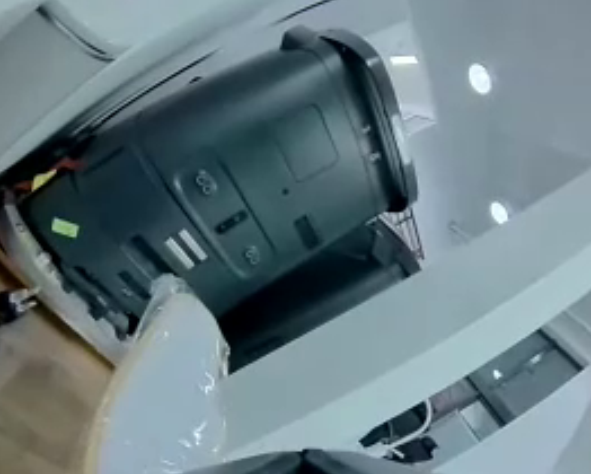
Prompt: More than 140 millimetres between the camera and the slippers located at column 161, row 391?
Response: Yes.

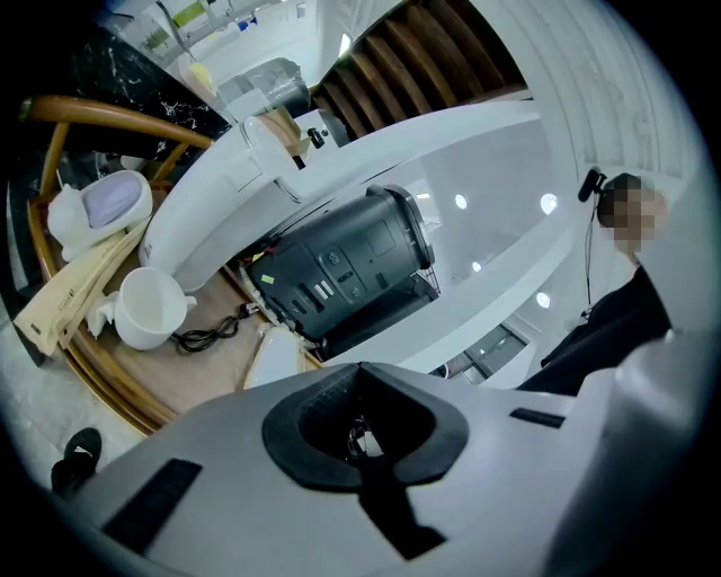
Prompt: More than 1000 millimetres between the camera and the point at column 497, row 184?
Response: Yes.

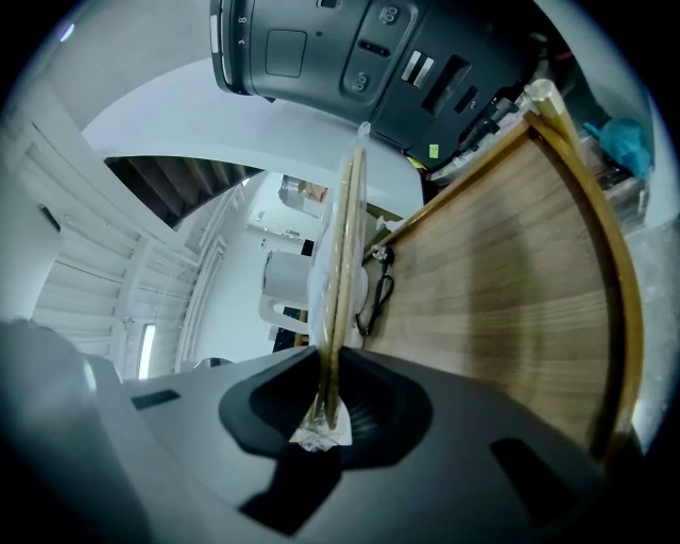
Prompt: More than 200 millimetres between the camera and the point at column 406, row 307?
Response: Yes.

